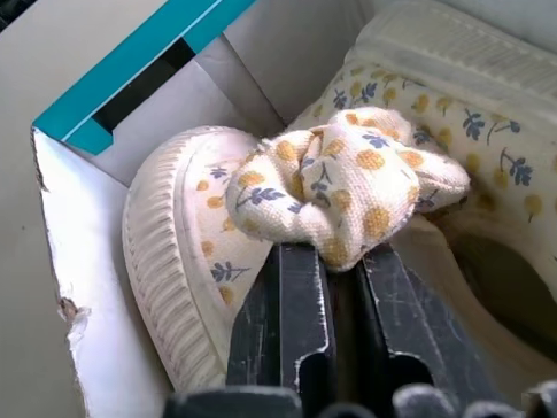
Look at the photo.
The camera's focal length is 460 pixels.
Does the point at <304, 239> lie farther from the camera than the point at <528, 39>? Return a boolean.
false
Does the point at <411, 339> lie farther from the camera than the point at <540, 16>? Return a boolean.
false
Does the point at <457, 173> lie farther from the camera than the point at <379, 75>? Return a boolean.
false
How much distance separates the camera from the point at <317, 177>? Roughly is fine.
It's roughly 86 millimetres from the lens.
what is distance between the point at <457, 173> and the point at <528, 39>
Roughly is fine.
Approximately 49 millimetres.
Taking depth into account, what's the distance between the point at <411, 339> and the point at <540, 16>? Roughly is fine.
About 102 millimetres, straight-line.
